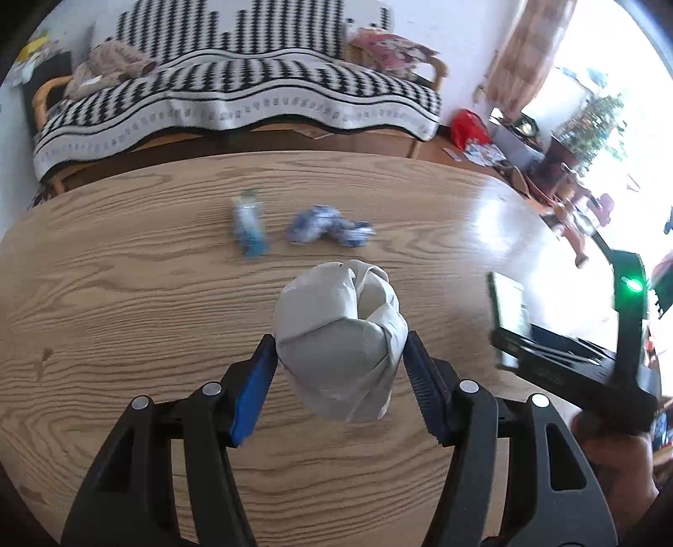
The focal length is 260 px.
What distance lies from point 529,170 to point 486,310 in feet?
8.291

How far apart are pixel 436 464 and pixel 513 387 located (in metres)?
0.125

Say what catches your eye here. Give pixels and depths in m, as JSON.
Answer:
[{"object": "small blue-and-white wrapper", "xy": [249, 227], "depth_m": 0.232}, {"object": "crumpled paper wad", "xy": [341, 337], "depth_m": 0.094}, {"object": "crumpled blue-and-white wrapper", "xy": [326, 225], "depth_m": 0.249}]

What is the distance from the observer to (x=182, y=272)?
0.212 metres

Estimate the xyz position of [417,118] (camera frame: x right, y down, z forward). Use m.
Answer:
(0.330, -0.633, 0.890)

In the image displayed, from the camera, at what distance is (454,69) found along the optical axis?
139.2 cm

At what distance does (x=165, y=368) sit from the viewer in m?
0.160

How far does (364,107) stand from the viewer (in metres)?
0.790

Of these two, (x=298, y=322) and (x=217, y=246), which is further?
(x=217, y=246)

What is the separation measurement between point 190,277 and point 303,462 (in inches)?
7.22

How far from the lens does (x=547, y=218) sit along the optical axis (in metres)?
1.151

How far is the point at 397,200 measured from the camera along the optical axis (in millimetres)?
344

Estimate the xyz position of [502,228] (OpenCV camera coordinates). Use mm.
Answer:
(287, -78, 382)

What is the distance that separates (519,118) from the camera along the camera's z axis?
1598mm

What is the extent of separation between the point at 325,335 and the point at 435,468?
17.1 cm

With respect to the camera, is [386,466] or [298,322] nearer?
[298,322]

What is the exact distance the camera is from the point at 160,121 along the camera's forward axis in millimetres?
550

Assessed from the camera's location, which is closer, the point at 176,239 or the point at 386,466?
the point at 386,466
